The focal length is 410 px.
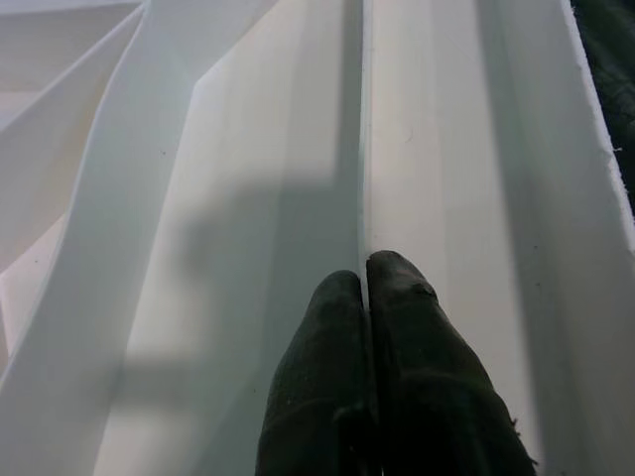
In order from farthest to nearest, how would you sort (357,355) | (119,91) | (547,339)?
1. (119,91)
2. (547,339)
3. (357,355)

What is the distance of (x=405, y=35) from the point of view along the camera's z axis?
0.146 meters

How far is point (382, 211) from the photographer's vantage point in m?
0.124

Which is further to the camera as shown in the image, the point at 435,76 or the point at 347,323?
the point at 435,76

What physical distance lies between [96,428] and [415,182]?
12.0 centimetres

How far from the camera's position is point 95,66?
137mm

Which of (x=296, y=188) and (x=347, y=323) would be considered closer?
(x=347, y=323)

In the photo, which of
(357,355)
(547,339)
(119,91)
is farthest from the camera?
(119,91)

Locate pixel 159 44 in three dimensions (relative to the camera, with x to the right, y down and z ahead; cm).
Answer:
(-6.1, -7.3, 14.7)

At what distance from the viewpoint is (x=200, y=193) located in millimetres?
144

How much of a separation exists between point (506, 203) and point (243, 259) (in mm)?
82

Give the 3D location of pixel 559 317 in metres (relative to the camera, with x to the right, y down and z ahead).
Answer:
(0.058, 0.019, 0.100)

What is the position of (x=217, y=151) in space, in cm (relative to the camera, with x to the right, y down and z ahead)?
(-4.0, -3.4, 15.2)

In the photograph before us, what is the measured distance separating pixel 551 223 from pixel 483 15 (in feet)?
0.281

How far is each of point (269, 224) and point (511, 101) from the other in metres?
0.088

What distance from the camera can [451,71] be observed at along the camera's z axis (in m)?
0.138

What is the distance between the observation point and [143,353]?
128 millimetres

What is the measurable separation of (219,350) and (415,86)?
107 millimetres

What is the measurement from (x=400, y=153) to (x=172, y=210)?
8.2cm

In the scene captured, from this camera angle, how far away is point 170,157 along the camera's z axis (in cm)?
15.2

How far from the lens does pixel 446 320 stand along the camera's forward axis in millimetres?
70

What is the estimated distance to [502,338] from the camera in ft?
0.336

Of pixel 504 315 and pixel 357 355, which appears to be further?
pixel 504 315
